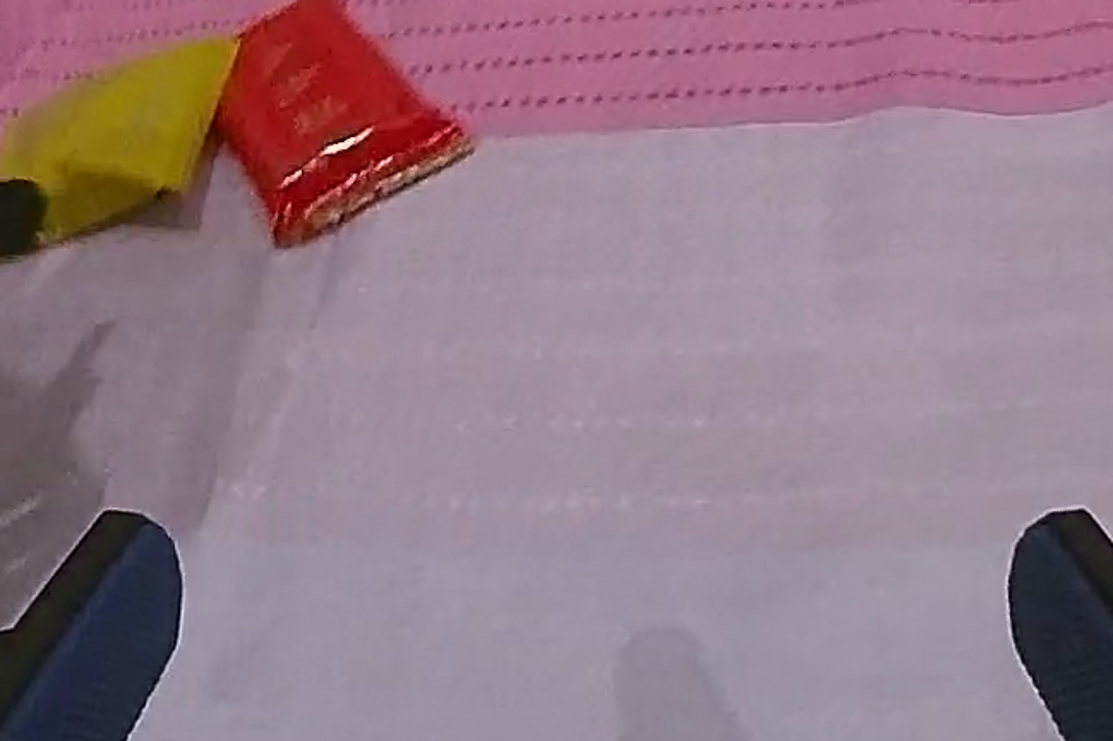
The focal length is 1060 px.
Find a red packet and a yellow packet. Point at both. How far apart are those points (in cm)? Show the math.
Red packet: pixel (326, 122), depth ~ 30.6 cm
Yellow packet: pixel (117, 138), depth ~ 30.6 cm
Difference across the image ~ 7.0 cm
Depth difference = 30.6 - 30.6 = 0.0 cm
Distance = sqrt(difference across the image**2 + depth difference**2) = sqrt(7.0**2 + 0.0**2) = 7.0 cm
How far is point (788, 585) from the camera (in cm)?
20.5
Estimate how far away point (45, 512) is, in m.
0.24
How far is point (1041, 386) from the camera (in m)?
0.23
